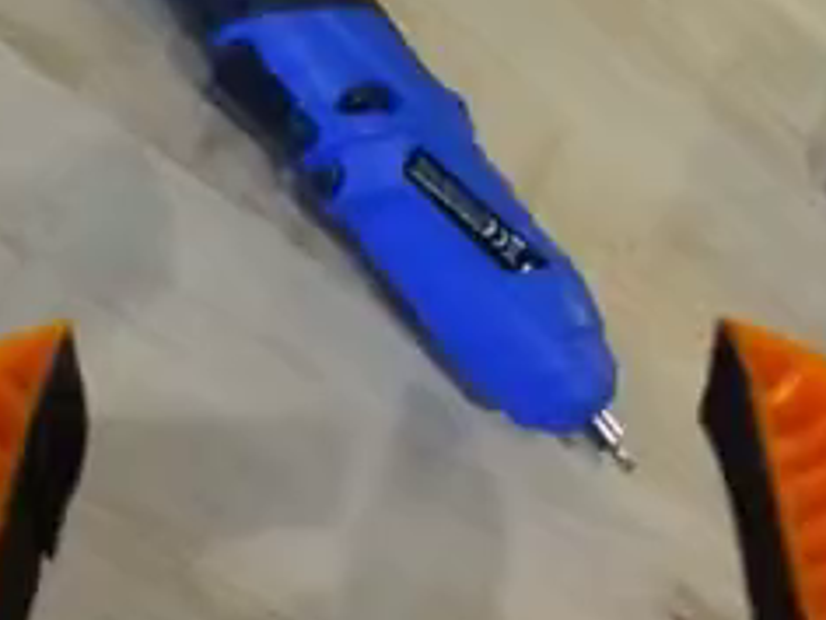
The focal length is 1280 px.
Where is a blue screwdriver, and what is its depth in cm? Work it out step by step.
Pixel: (362, 127)
Endpoints: (312, 212), (452, 95)
Span in the image = √((452 - 312)² + (212 - 95)²) = 182 px
True span ≈ 5.2 cm
Distance from the camera = focal length × true span / span in the image = 1280 × 5.2 / 182 = 36.6 cm
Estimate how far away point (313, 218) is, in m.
0.39
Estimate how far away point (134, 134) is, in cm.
36.6
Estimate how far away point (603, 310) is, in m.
0.42
